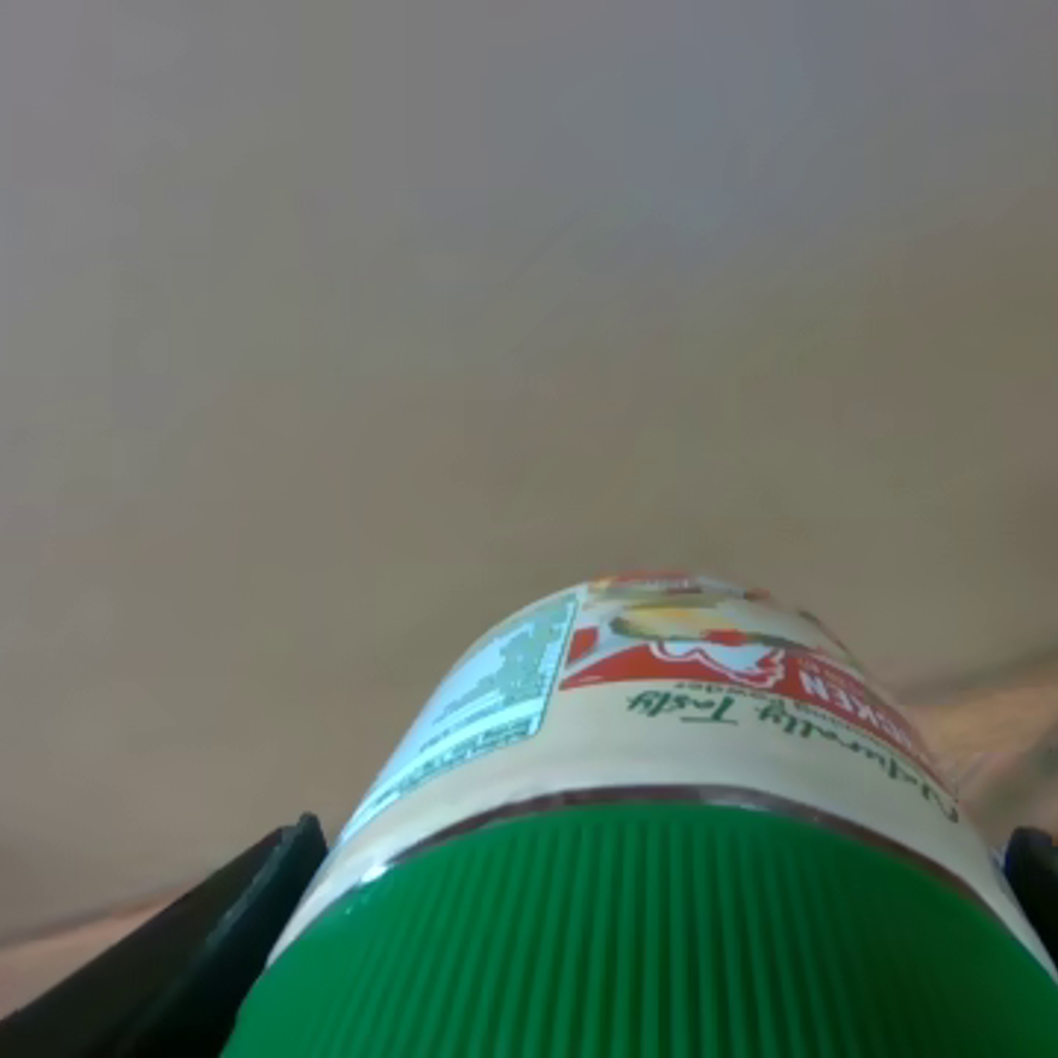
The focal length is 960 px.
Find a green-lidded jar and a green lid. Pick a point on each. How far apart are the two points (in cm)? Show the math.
Green-lidded jar: at (659, 865), depth ≈ 6.3 cm
Green lid: at (606, 927), depth ≈ 6.0 cm
Difference in the image plane ≈ 0.4 cm
Depth difference = 6.3 - 6.0 = 0.3 cm
Straight-line distance = sqrt(difference in the image plane^2 + depth difference^2) = sqrt(0.4^2 + 0.3^2) = 0.5 cm
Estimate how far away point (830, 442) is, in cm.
21.6
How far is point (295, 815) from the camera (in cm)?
35.3
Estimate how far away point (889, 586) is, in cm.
24.9
